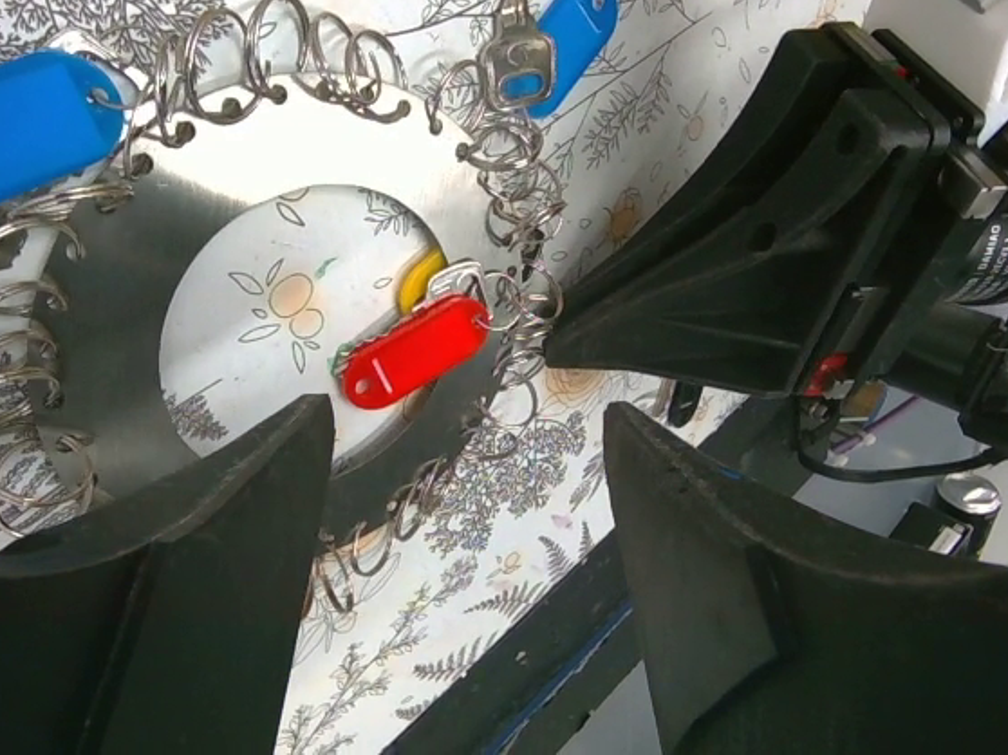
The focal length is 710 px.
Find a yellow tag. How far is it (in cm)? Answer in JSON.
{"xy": [416, 280], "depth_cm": 21.1}
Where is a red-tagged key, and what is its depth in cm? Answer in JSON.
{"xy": [439, 338], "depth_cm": 21.0}
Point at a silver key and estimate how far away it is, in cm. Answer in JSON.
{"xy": [515, 58], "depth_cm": 20.6}
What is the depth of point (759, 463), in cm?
42.9
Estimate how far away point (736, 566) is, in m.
0.074
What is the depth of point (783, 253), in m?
0.196
